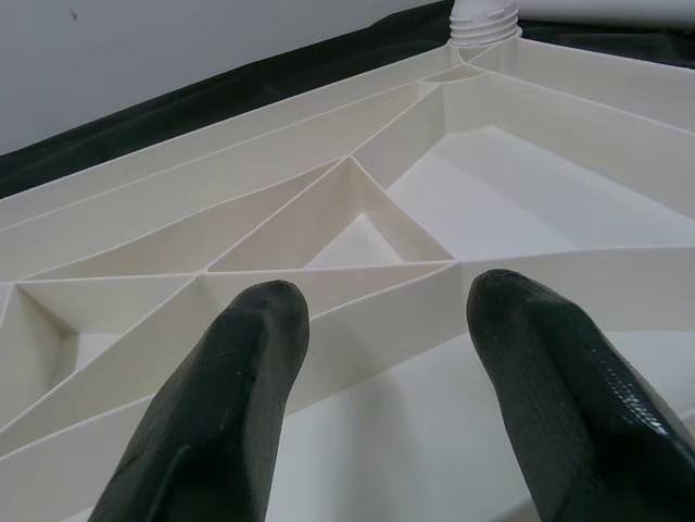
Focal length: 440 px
the surface at [630, 133] distance to camera:
19.8 cm
the surface at [57, 460] distance to camera:
12.6 cm
relative depth the surface at [436, 87] wrt the surface at [273, 457]:
20.3 cm
the surface at [41, 401] depth estimate:
13.4 cm
the surface at [64, 411] camera distance:
13.9 cm
estimated depth of the surface at [128, 114]:
49.7 cm
Euclidean distance the surface at [57, 460] to the surface at [64, 411]:
1.7 cm
